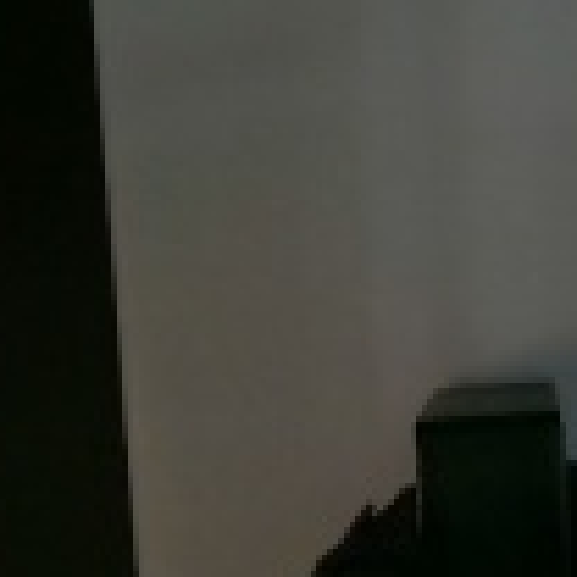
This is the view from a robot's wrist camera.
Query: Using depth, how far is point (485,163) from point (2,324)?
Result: 9.8 cm
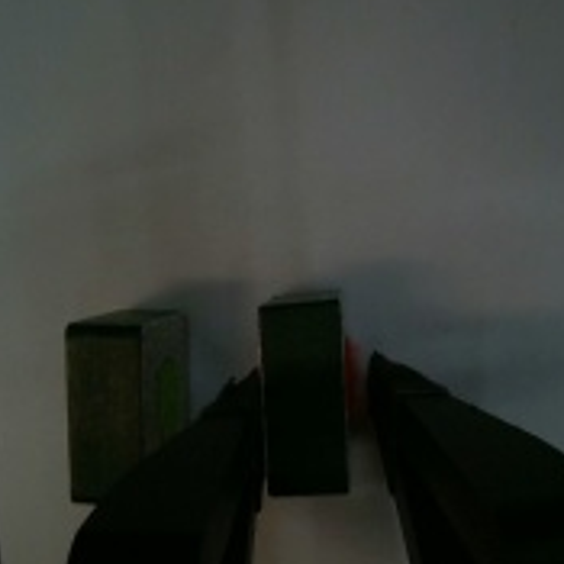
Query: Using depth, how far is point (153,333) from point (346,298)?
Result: 5.9 cm
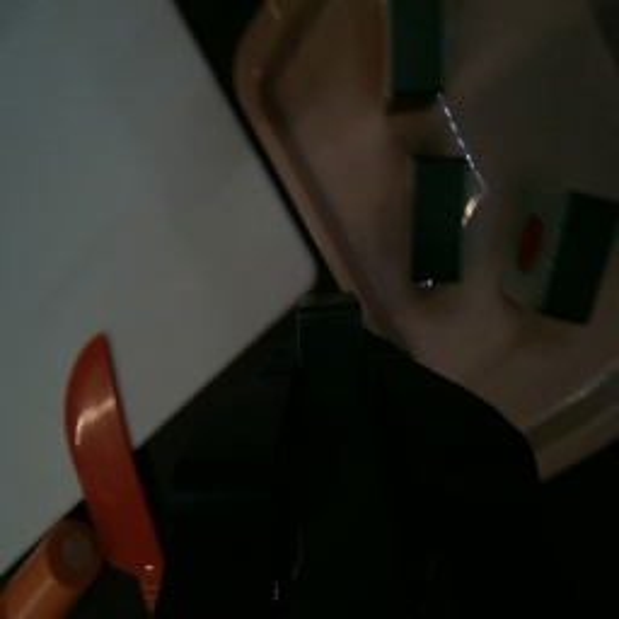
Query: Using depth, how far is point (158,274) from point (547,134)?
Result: 19.4 cm
